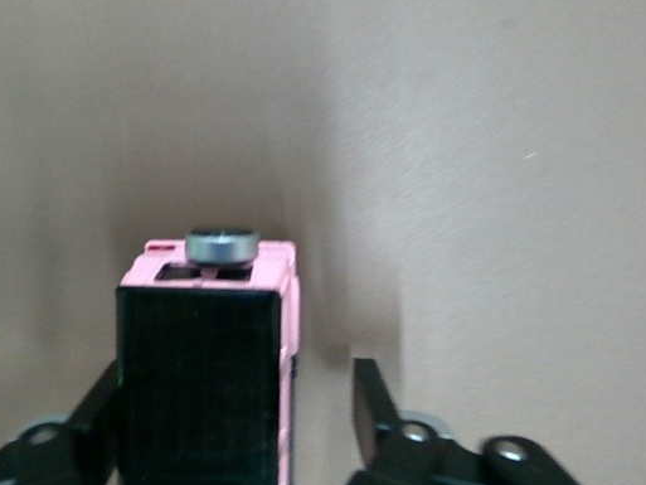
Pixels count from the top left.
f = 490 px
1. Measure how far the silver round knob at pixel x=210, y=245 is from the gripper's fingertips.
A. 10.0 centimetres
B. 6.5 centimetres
B
